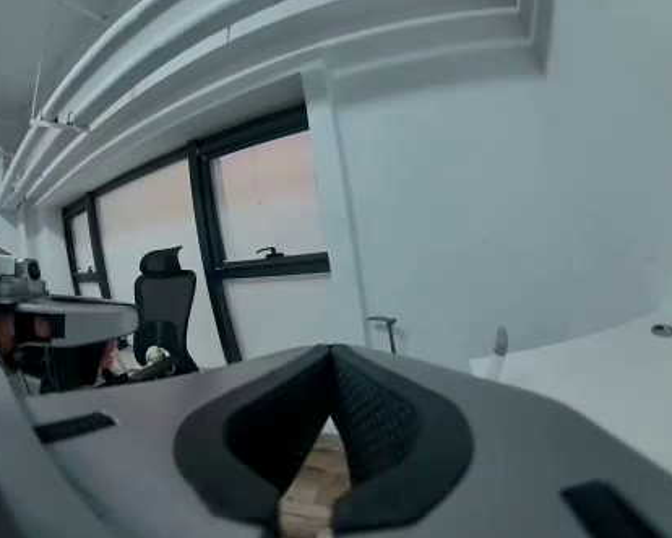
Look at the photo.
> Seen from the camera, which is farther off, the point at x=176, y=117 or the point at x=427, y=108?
the point at x=176, y=117
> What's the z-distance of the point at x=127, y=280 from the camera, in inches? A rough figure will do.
78 inches
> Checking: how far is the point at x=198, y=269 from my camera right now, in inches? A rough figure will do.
65 inches
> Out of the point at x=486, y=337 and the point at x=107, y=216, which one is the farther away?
the point at x=107, y=216
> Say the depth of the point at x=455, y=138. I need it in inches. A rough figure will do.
32 inches
